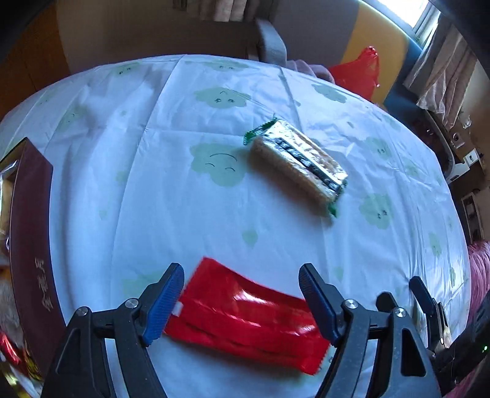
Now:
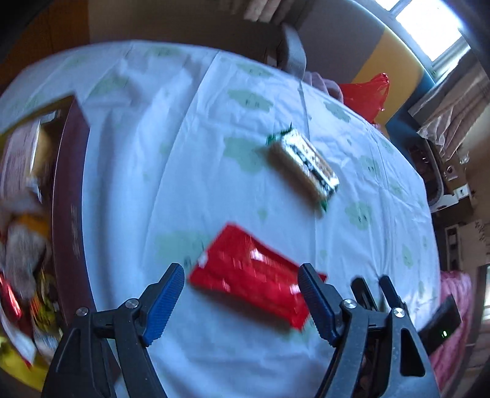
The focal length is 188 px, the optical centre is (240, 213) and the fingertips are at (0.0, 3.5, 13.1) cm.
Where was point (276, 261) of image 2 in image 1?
[272, 300]
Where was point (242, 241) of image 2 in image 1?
[222, 282]
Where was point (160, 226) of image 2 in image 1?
[122, 272]
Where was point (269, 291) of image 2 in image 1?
[267, 338]
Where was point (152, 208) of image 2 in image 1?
[112, 251]
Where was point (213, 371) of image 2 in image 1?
out of view
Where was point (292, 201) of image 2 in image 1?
[287, 211]
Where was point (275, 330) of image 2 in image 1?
[281, 378]
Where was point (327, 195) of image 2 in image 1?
[334, 194]
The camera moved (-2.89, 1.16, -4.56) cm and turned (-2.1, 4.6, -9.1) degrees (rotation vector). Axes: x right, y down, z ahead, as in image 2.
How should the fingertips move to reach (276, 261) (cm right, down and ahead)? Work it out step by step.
Match in image 1: (272, 300)
Lens distortion: small
With the camera's turn undone = (272, 300) rotated by (2.1, -4.6, 9.1) degrees = (243, 294)
Disparity in x = 243 - 276 = -33 px
Pixels from centre = 243 - 240 = 3 px
Depth = (focal length * move right - pixels from centre * move ahead) / disparity = (188 * (-2.89) - 3 * (-4.56)) / (-33) = (-543.32 - (-13.68)) / (-33) = -529.64 / (-33) = 16.0 cm
Right of the camera = (x - centre x) * depth / focal length = (276 - 240) * 16.0 / 188 = 3.1 cm
Down from the camera = (y - centre y) * depth / focal length = (261 - 213) * 16.0 / 188 = 4.1 cm
Offset = (right, down, depth) - fingertips = (3.1, 4.1, 16.0) - (0.0, 3.5, 13.1) = (3.1, 0.6, 2.9) cm
Is that point where the fingertips would close? no
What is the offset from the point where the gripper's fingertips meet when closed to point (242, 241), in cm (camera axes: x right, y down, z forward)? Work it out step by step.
Match in image 1: (222, 282)
Lens distortion: small
With the camera's turn undone = (222, 282) rotated by (2.1, -4.6, 9.1) degrees = (197, 270)
Disparity in x = 197 - 242 = -45 px
Pixels from centre = 197 - 240 = -43 px
Depth = (focal length * move right - pixels from centre * move ahead) / disparity = (188 * (-2.89) - (-43) * (-4.56)) / (-45) = (-543.32 - 196.08) / (-45) = -739.4 / (-45) = 16.4 cm
Right of the camera = (x - centre x) * depth / focal length = (242 - 240) * 16.4 / 188 = 0.2 cm
Down from the camera = (y - centre y) * depth / focal length = (241 - 213) * 16.4 / 188 = 2.4 cm
Offset = (right, down, depth) - fingertips = (0.2, 2.4, 16.4) - (0.0, 3.5, 13.1) = (0.2, -1.1, 3.3) cm
Is that point where the fingertips would close? no
